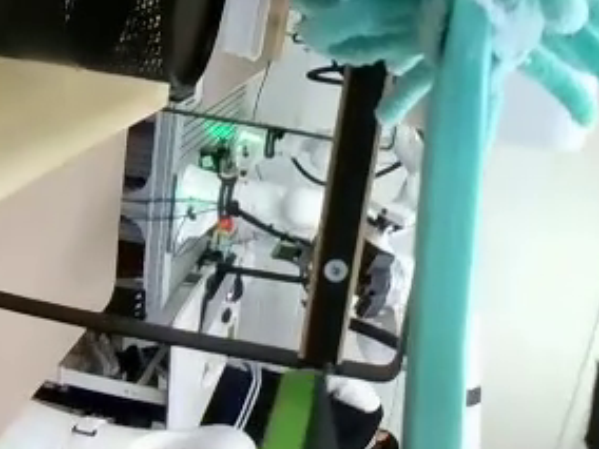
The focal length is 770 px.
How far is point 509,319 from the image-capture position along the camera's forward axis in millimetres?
3628

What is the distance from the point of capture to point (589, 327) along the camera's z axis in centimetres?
359.4

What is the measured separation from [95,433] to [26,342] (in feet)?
0.79

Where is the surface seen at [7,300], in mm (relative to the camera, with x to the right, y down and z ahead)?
(-107, 28, 264)

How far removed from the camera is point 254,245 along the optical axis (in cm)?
295.0

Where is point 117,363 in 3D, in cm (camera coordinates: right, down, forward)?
(-60.0, 45.1, 242.6)

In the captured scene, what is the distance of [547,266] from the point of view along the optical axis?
3518 millimetres

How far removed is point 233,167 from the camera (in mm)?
2338

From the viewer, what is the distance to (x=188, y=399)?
248.3 cm

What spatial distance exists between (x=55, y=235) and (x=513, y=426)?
3443 millimetres

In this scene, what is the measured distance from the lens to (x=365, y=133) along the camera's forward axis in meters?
0.24

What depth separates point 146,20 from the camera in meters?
0.29

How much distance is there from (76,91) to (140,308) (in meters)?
1.77

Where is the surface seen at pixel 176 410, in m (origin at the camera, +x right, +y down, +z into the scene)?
(-0.393, 0.574, 2.325)

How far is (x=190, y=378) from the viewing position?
2.46 m
